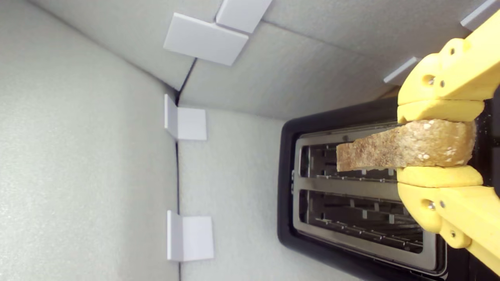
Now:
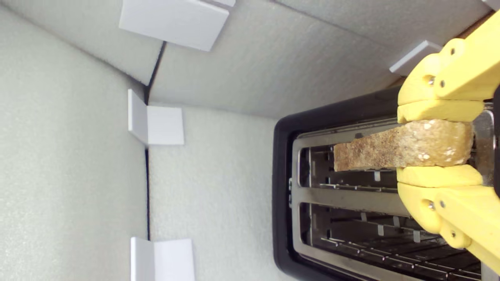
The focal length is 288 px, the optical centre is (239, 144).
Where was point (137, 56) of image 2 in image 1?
[173, 69]
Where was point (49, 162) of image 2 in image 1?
[114, 151]
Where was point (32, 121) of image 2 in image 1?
[102, 120]
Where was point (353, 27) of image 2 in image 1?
[350, 47]
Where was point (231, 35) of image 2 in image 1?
[249, 53]
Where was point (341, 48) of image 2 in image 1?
[341, 64]
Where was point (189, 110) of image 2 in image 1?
[211, 111]
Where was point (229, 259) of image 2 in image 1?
[241, 232]
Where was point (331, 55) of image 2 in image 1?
[332, 68]
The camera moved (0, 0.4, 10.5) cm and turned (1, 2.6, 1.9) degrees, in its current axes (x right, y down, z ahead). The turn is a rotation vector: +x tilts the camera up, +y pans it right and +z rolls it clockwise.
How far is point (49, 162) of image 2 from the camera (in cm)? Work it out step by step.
Match in image 1: (114, 151)
Lens distortion: small
Corrected for the turn = (114, 151) rotated by (-1, -2.6, -1.9) degrees = (98, 161)
Shift in x = 98 - 49 = 49 px
Pixels from centre = 98 - 239 = -141 px
Depth = (focal length * move right - pixels from centre * move ahead) / shift = (288 * 0 - (-141) * 10.5) / 49 = (0 - (-1480.5)) / 49 = 1480.5 / 49 = 30.2 cm
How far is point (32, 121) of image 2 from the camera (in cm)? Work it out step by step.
Match in image 1: (102, 120)
Lens distortion: small
Corrected for the turn = (102, 120) rotated by (-1, -2.6, -1.9) degrees = (85, 129)
Shift in x = 85 - 32 = 53 px
Pixels from centre = 85 - 239 = -154 px
Depth = (focal length * move right - pixels from centre * move ahead) / shift = (288 * 0 - (-154) * 10.5) / 53 = (0 - (-1617)) / 53 = 1617 / 53 = 30.5 cm
